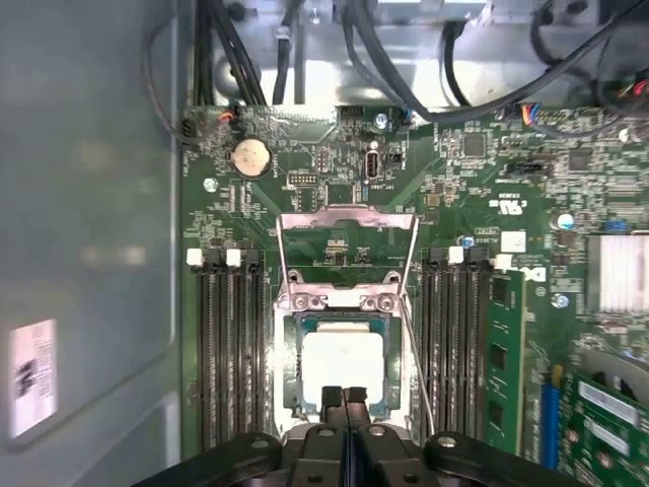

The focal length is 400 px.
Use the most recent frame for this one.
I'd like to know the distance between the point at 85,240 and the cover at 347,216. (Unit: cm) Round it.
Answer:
about 12 cm
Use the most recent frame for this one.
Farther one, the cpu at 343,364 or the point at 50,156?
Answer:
the cpu at 343,364
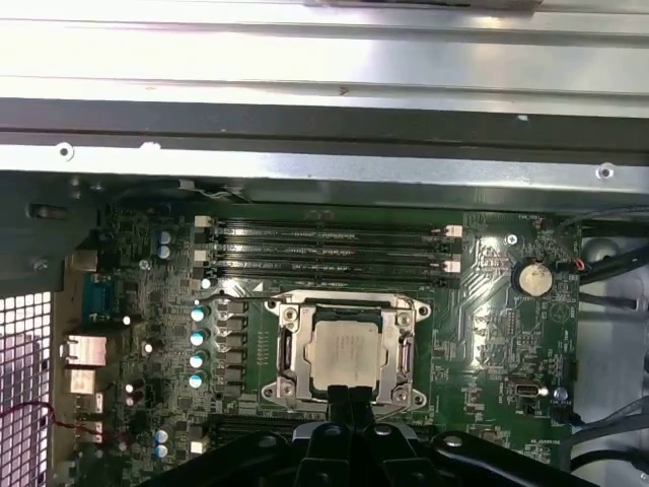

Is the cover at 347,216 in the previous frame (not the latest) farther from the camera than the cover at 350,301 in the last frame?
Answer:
no
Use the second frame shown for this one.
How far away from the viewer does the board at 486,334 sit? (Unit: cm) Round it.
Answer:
about 25 cm
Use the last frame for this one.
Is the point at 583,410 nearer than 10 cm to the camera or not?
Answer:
no
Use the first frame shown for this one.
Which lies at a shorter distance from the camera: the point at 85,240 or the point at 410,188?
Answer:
the point at 85,240
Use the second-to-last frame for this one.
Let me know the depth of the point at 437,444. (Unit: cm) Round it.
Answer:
about 10 cm
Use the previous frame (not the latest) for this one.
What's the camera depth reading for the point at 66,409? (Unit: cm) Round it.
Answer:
about 13 cm
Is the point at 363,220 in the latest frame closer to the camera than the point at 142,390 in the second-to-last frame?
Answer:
no
